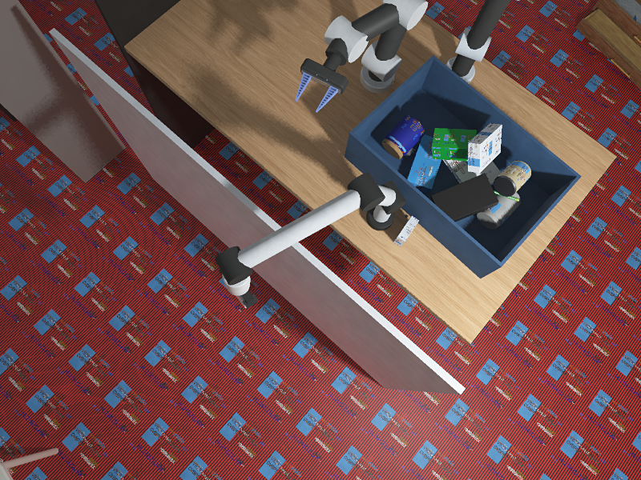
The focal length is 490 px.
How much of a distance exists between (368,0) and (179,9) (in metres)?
0.699

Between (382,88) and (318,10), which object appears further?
(318,10)

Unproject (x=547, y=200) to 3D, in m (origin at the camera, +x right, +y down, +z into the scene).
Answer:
(0.752, -0.131, 1.634)

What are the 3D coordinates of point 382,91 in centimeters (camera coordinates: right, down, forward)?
(21.9, -52.4, 173.9)

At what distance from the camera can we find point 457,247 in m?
1.536

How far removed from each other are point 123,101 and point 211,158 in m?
1.152

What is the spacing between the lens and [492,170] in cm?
161.8

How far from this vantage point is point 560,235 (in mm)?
2610

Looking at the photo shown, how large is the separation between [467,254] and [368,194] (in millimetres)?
483

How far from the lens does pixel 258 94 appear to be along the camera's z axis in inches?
67.95

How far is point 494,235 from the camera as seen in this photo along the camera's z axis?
5.305ft

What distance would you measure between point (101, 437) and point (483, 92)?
2.179 meters

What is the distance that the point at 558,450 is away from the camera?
7.583 ft

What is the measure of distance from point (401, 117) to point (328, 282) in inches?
27.46

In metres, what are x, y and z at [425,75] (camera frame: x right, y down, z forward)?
(0.358, -0.560, 1.678)

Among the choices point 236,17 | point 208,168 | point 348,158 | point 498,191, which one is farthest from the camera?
point 236,17

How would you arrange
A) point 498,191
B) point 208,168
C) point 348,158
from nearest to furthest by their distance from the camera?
point 208,168, point 498,191, point 348,158

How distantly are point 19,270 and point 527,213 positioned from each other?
232.3 cm

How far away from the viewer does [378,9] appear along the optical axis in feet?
4.779

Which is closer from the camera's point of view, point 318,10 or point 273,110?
point 273,110

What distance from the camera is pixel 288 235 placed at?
1215 millimetres

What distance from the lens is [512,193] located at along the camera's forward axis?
1.516 m
